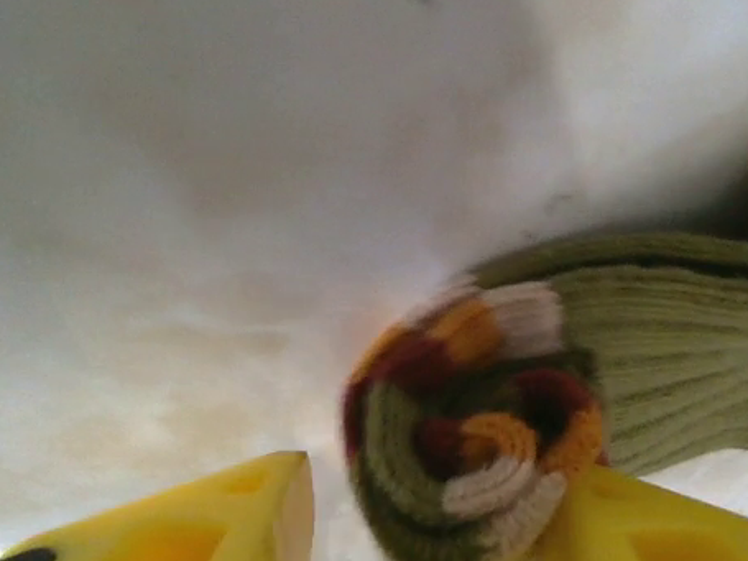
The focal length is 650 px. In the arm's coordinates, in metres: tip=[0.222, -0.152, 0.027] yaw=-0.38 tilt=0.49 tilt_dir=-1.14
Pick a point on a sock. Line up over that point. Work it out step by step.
Sock: pixel (645, 352)
Where the gripper would land: (390, 399)
Offset right in the picture ≈ 0.037 m
Offset up in the picture ≈ 0.010 m
Picture right, in the arm's axes = (cos(yaw), sin(yaw)) = (cos(-0.38), sin(-0.38)) = (0.929, -0.371)
Picture up, in the arm's axes = (-sin(yaw), cos(yaw)) = (0.371, 0.929)
Move = offset right × picture right + offset up × picture up = 0.037 × (0.929, -0.371) + 0.010 × (0.371, 0.929) = (0.038, -0.004) m
New position = tip + move = (0.222, -0.152) + (0.038, -0.004) = (0.260, -0.156) m
Distance to move = √(0.038² + (-0.004)²) = 0.038 m
Lined up before moving (within 0.02 m)? 0.038 ≥ 0.02, so no
